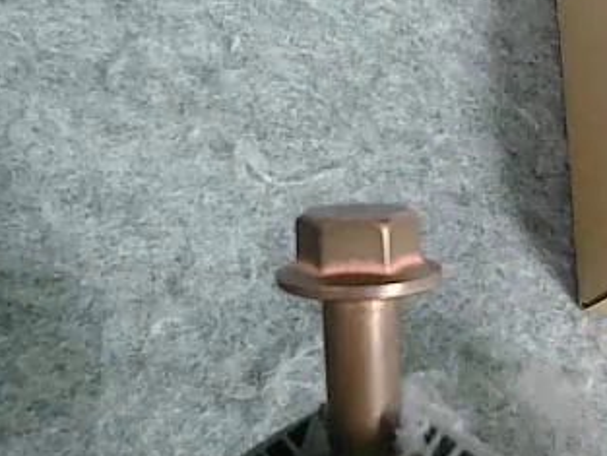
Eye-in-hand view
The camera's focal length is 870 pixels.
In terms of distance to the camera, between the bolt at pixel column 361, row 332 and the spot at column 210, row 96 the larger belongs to the spot at column 210, row 96.
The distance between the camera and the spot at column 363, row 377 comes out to 110 millimeters.
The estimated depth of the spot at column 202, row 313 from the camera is 202 millimeters.
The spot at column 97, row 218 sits 205 millimeters from the camera.
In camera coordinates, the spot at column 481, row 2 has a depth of 290 millimeters.
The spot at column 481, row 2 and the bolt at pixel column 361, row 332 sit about 207 millimeters from each other.
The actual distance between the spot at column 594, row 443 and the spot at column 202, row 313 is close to 109 millimeters.
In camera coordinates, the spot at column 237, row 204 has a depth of 219 millimeters.
